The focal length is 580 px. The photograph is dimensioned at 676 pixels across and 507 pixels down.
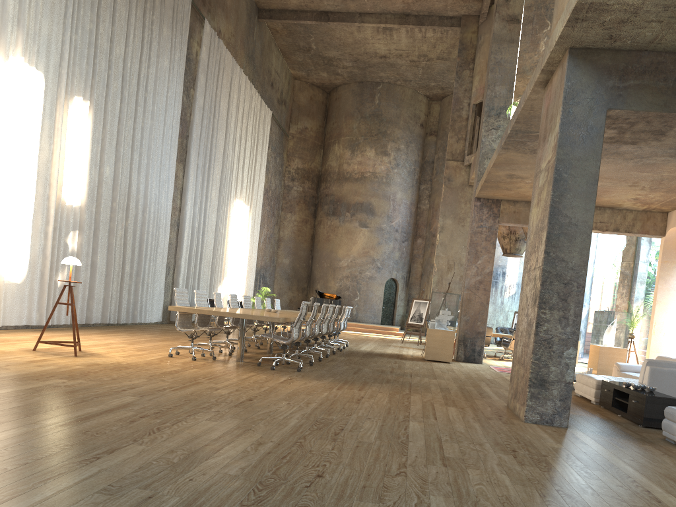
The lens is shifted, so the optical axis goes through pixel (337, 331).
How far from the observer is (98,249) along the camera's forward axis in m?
12.1

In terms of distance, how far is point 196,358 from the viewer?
841cm

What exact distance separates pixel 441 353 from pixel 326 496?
10.1 m

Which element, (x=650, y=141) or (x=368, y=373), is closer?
(x=650, y=141)

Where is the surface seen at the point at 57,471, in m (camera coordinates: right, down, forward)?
(-1.46, 0.72, 3.01)

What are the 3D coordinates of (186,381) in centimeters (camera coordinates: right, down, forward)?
(-167, 55, 638)

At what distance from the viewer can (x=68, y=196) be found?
435 inches

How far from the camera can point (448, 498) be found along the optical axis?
10.6ft

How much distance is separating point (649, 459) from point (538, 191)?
10.6 ft

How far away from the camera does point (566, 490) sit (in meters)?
3.64

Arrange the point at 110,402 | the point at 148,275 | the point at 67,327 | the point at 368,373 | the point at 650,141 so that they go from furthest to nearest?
the point at 148,275, the point at 67,327, the point at 368,373, the point at 650,141, the point at 110,402

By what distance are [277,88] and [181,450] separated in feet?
79.4

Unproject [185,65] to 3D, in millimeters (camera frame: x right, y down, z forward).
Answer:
(-4066, -7101, 15434)

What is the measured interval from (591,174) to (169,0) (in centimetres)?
1250

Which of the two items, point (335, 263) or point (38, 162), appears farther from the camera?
point (335, 263)

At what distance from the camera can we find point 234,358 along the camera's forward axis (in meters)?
9.20

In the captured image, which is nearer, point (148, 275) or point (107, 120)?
point (107, 120)

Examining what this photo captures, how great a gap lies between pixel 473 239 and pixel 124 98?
8367 mm

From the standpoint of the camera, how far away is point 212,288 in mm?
19159

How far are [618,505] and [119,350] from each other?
7193 millimetres

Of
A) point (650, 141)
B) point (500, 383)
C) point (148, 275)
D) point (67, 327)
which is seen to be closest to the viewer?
point (650, 141)

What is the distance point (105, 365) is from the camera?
22.9 feet

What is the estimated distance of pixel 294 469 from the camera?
3490 mm
